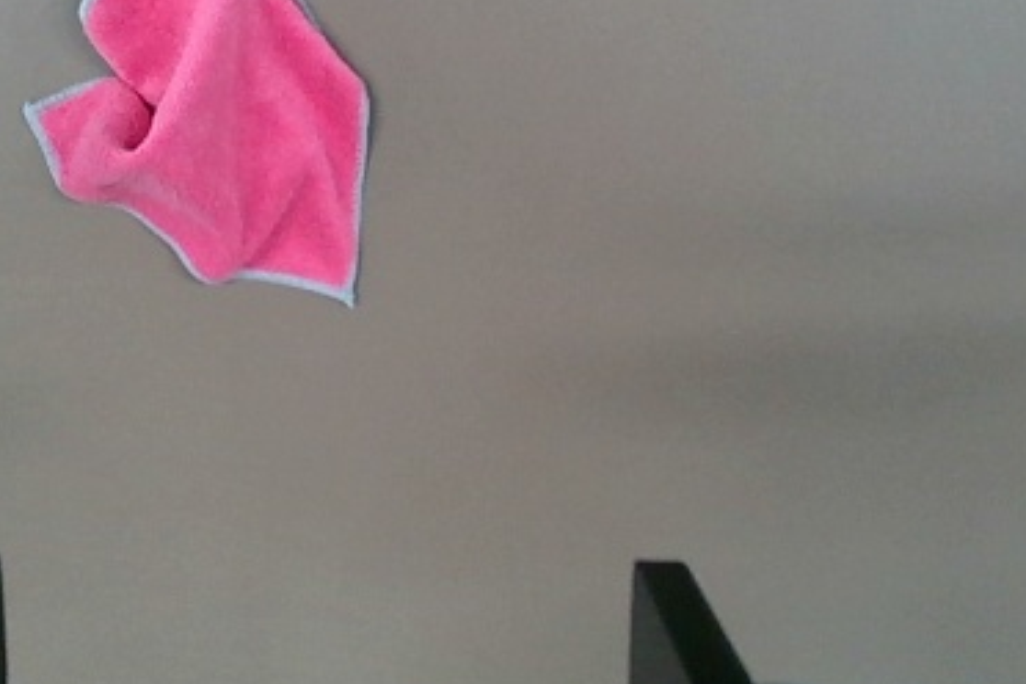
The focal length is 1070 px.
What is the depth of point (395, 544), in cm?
62.4
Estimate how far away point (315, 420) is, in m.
0.610
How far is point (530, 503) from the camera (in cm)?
61.8
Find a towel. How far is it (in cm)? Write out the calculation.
Position in the image: (222, 133)
Edges: (74, 86), (369, 110)
Apparent span = sqrt((369 - 74)^2 + (110 - 86)^2) = 296 px
True span ≈ 15.8 cm
Depth = focal length * true span / apparent span = 1070 * 15.8 / 296 = 57.1 cm
